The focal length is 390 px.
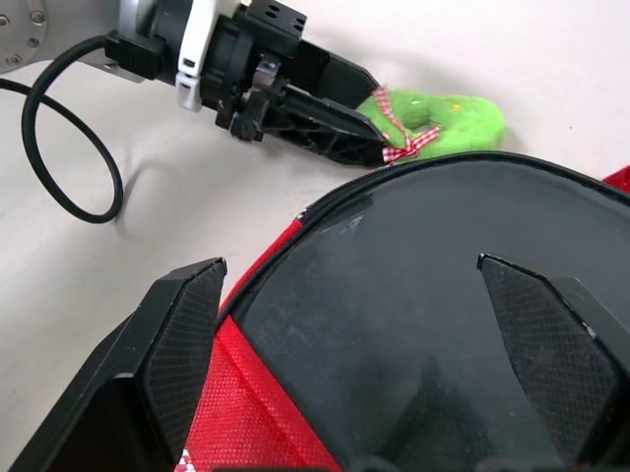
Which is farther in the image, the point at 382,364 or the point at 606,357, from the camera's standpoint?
the point at 382,364

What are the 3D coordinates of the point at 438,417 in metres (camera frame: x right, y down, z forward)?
(0.042, 0.060, 0.126)

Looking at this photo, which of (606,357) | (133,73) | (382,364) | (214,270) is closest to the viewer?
(606,357)

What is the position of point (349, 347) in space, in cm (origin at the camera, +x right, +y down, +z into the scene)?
(1.4, 4.1, 14.1)

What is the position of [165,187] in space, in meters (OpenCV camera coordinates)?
(-0.092, -0.031, 0.247)

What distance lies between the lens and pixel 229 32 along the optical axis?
18.6 centimetres

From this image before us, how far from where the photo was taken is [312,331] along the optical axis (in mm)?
147

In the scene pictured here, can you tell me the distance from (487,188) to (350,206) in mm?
67

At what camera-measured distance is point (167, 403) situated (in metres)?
0.067

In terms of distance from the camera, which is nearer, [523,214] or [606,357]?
[606,357]

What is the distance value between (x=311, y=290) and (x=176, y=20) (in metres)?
0.142

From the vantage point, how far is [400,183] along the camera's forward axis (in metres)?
0.188

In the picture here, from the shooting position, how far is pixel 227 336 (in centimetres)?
15.1

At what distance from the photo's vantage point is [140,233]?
22.7cm

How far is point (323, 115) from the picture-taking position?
205 millimetres

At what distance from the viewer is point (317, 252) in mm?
174

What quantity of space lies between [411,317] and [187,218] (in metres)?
0.143

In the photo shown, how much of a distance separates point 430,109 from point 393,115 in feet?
0.070

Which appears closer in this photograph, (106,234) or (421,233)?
(421,233)

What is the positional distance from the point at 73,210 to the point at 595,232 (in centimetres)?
26.8

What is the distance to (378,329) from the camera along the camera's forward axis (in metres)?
0.146

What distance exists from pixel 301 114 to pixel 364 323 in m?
0.112

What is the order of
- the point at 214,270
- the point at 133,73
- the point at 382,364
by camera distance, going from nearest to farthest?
the point at 214,270 → the point at 382,364 → the point at 133,73
